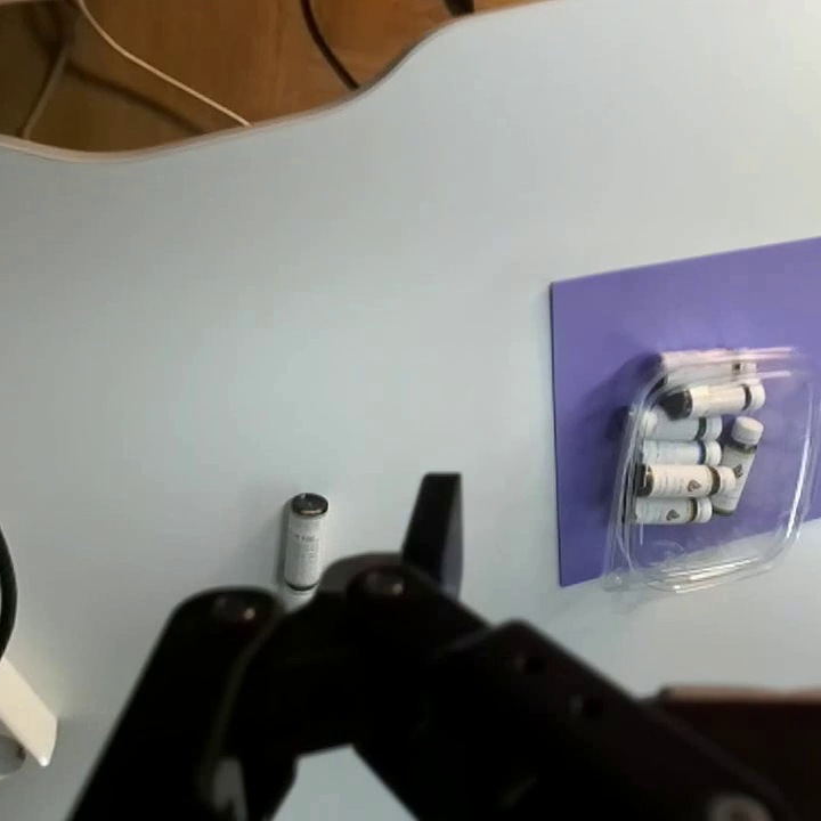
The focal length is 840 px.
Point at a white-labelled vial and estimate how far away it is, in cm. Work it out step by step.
Location: (739, 452)
Endpoints: (717, 513), (751, 418)
Apparent span = √((751 - 717)² + (513 - 418)²) = 101 px
Actual span ≈ 8.1 cm
Distance from the camera = focal length × actual span / apparent span = 840 × 8.1 / 101 = 67.4 cm
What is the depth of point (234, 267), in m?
0.474
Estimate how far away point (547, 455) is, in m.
0.604
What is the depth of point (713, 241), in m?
0.567
